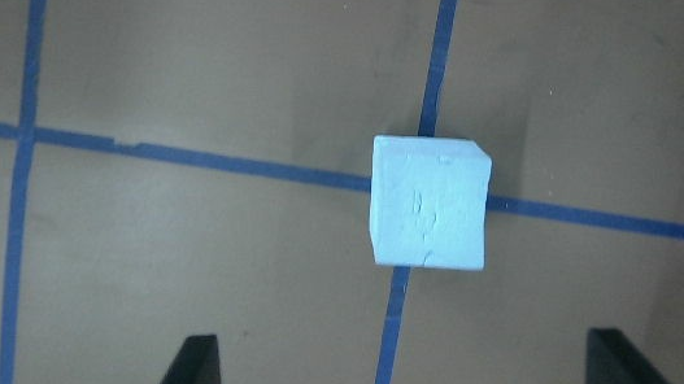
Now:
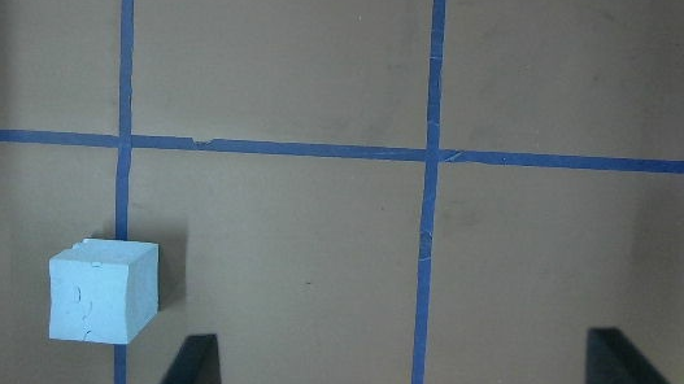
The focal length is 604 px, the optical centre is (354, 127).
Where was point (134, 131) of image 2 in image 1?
[39, 122]
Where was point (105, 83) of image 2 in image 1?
[5, 56]
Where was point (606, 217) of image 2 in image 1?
[623, 288]
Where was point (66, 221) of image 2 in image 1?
out of view
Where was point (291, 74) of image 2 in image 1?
[248, 70]
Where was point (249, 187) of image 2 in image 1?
[182, 207]
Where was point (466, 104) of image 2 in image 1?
[468, 132]
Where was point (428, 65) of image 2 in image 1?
[426, 78]
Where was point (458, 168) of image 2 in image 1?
hidden
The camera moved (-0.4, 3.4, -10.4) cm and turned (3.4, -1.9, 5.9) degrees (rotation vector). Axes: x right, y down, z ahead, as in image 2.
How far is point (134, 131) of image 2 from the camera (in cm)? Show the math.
Match in image 1: (39, 122)
Lens distortion: small
Corrected for the turn = (39, 122) rotated by (-3.4, 1.9, -5.9) degrees = (66, 189)
Shift in x = 66 - 134 = -68 px
Pixels from centre = 66 - 354 = -288 px
Depth = (focal length · move right - pixels from centre · move ahead) / shift = (604 · (-0.4) - (-288) · (-10.4)) / (-68) = (-241.6 - 2995.2) / (-68) = -3236.8 / (-68) = 47.6 cm
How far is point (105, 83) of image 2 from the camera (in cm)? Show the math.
Match in image 1: (5, 56)
Lens distortion: small
Corrected for the turn = (5, 56) rotated by (-3.4, 1.9, -5.9) degrees = (29, 127)
Shift in x = 29 - 105 = -76 px
Pixels from centre = 29 - 354 = -325 px
Depth = (focal length · move right - pixels from centre · move ahead) / shift = (604 · (-0.4) - (-325) · (-10.4)) / (-76) = (-241.6 - 3380) / (-76) = -3621.6 / (-76) = 47.7 cm
